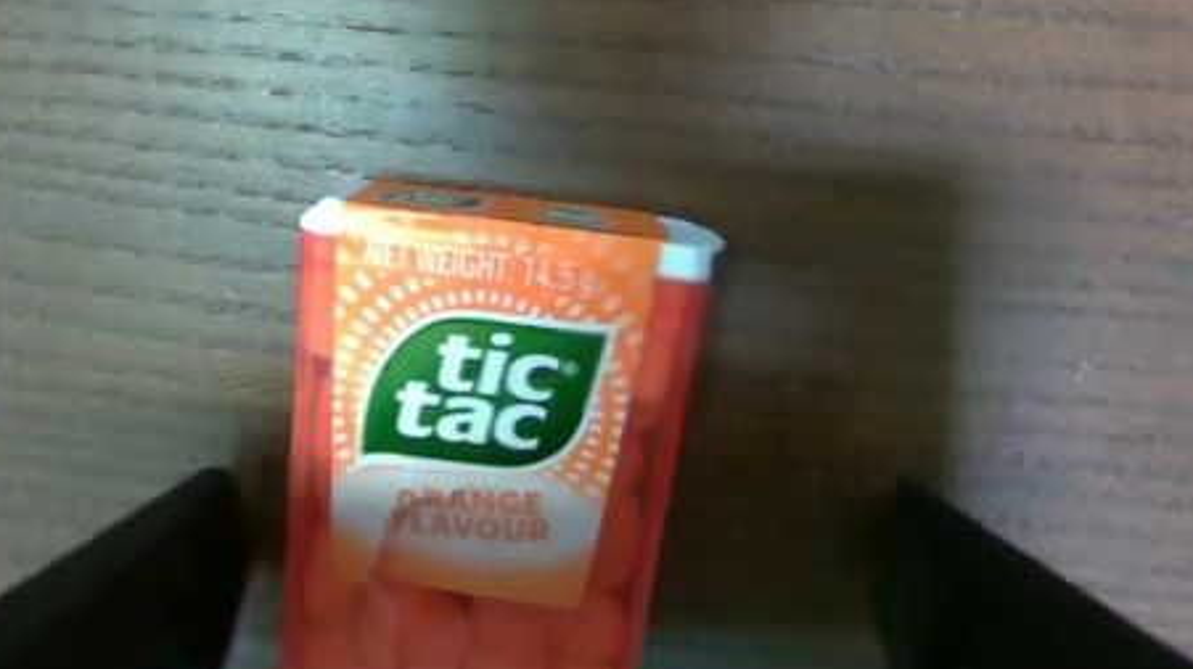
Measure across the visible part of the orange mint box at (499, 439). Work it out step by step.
Real size ≈ 3.6 cm
Endpoints: (294, 429), (675, 448)
Size in pixels = √((675 - 294)² + (448 - 429)²) = 381 px
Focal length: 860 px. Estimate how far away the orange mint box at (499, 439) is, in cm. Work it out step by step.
Depth = focal length × real size / size in pixels = 860 × 3.6 / 381 = 8.1 cm
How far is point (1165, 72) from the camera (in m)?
0.09
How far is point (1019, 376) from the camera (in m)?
0.10
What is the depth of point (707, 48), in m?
0.09
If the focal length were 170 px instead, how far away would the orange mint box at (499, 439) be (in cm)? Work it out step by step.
Depth = focal length × real size / size in pixels = 170 × 3.6 / 381 = 1.6 cm
